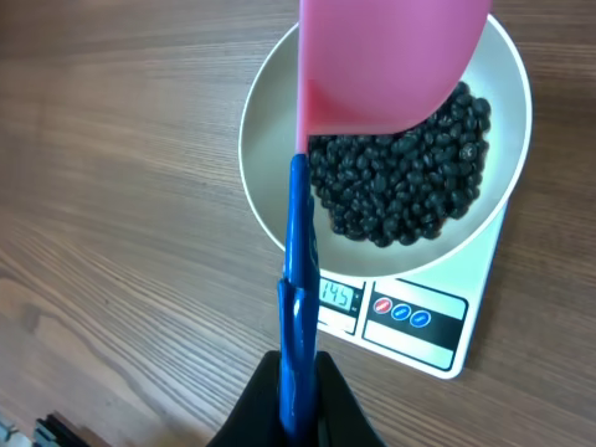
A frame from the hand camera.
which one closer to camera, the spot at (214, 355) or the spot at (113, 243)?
the spot at (214, 355)
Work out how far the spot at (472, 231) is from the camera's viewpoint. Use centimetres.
20.3 cm
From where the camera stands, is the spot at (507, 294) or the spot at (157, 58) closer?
the spot at (507, 294)
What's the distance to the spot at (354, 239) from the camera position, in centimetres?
27.8 cm
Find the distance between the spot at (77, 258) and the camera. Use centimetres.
51.3 cm
